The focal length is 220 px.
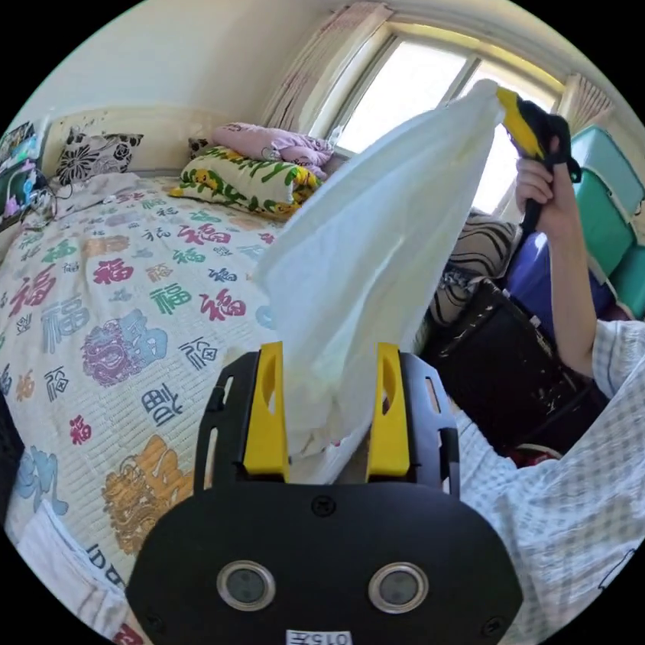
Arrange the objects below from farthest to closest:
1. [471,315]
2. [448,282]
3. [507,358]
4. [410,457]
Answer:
1. [448,282]
2. [471,315]
3. [507,358]
4. [410,457]

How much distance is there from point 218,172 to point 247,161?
173mm

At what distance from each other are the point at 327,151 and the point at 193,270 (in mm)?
1255

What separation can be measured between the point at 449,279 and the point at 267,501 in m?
1.162

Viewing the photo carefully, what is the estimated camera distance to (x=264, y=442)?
66 millimetres

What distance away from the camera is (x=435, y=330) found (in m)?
1.022

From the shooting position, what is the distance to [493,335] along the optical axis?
61.3cm

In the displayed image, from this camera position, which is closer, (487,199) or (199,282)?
(199,282)

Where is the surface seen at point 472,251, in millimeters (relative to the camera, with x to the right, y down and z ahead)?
(701, -346, 838)

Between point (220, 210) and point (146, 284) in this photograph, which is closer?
point (146, 284)

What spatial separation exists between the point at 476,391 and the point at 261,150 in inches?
61.23

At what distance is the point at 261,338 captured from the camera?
1.580 feet

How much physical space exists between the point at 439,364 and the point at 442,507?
2.839 feet

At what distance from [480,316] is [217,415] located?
2.811 ft

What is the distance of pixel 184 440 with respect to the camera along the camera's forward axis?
0.263 meters

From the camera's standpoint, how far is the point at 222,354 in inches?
16.09

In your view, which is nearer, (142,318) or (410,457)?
(410,457)

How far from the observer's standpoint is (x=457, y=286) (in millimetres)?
957

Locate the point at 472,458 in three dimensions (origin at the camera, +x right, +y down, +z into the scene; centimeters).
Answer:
(30.4, 27.0, 31.3)

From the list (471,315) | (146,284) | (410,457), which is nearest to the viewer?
(410,457)

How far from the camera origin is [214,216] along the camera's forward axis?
2.958 ft

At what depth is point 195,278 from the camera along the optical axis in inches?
20.99

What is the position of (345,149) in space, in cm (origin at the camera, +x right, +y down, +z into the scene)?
(17.2, -138.4, 140.0)
